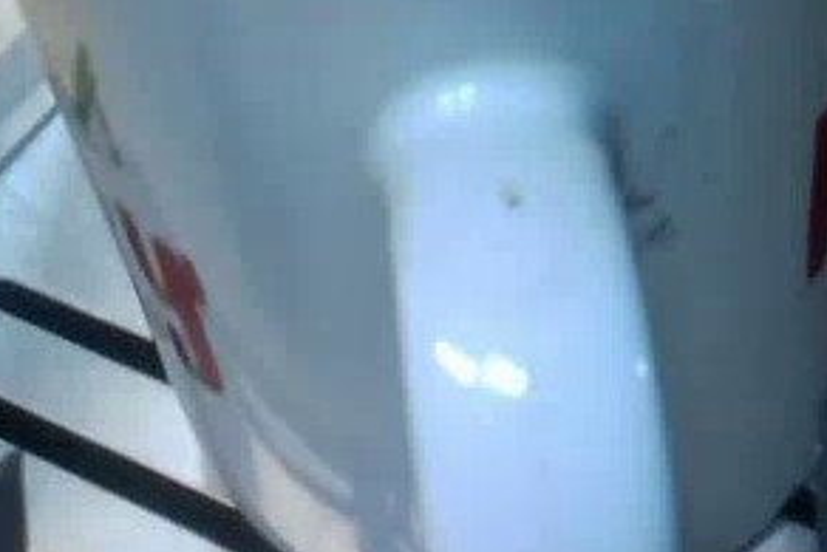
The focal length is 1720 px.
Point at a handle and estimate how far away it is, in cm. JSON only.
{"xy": [542, 474], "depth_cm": 10.7}
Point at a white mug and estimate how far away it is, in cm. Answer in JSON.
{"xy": [474, 171], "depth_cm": 11.7}
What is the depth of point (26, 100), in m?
0.26
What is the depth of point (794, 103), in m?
0.14
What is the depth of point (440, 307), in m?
0.11
